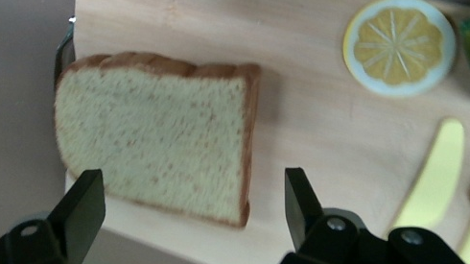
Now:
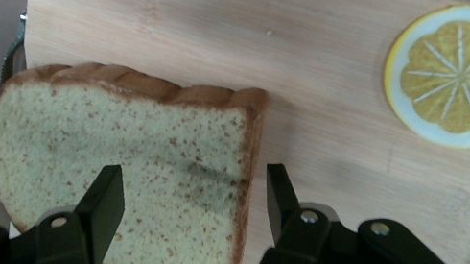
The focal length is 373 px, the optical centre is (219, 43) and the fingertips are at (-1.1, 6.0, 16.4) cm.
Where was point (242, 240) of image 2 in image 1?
[248, 174]
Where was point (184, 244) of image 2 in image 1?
[205, 181]
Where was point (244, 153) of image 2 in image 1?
[245, 110]
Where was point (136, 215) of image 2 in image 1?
[169, 161]
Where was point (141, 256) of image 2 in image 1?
[173, 193]
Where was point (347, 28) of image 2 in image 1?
[315, 16]
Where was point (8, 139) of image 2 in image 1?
[67, 112]
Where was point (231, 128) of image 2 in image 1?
[235, 92]
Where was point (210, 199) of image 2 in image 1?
[223, 145]
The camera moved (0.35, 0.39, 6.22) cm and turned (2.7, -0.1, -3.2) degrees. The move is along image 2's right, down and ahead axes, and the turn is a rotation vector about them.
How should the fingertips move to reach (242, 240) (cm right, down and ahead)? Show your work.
Same point in image 1: (248, 174)
Lens distortion: small
With the camera's turn undone = (248, 174) rotated by (-2.7, 0.1, 3.2) degrees = (241, 196)
Shift in y = 196 - 240 = -44 px
Pixels from centre = 196 - 43 = 153 px
Depth = (focal length * move down - pixels from centre * move ahead) / shift = (373 * 0.39 - 153 * 6.22) / (-44) = (145.47 - 951.66) / (-44) = -806.19 / (-44) = 18.3 cm
Right of the camera ≈ 1.2 cm
Down from the camera ≈ 9.8 cm
Offset = (right, down, depth) - fingertips = (1.2, 9.8, 18.3) - (-1.1, 6.0, 16.4) = (2.3, 3.8, 1.9) cm
Between the fingers? no
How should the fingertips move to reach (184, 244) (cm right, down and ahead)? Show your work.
Same point in image 1: (205, 181)
Lens distortion: small
With the camera's turn undone = (205, 181) rotated by (-2.7, 0.1, 3.2) degrees = (197, 200)
Shift in y = 200 - 244 = -44 px
Pixels from centre = 200 - 43 = 157 px
Depth = (focal length * move down - pixels from centre * move ahead) / shift = (373 * 0.39 - 157 * 6.22) / (-44) = (145.47 - 976.54) / (-44) = -831.07 / (-44) = 18.9 cm
Right of the camera = (x - centre x) * depth / focal length = (184 - 219) * 18.9 / 373 = -1.8 cm
Down from the camera = (y - centre y) * depth / focal length = (244 - 43) * 18.9 / 373 = 10.2 cm
Offset = (right, down, depth) - fingertips = (-1.8, 10.2, 18.9) - (-1.1, 6.0, 16.4) = (-0.7, 4.2, 2.5) cm
Between the fingers? no
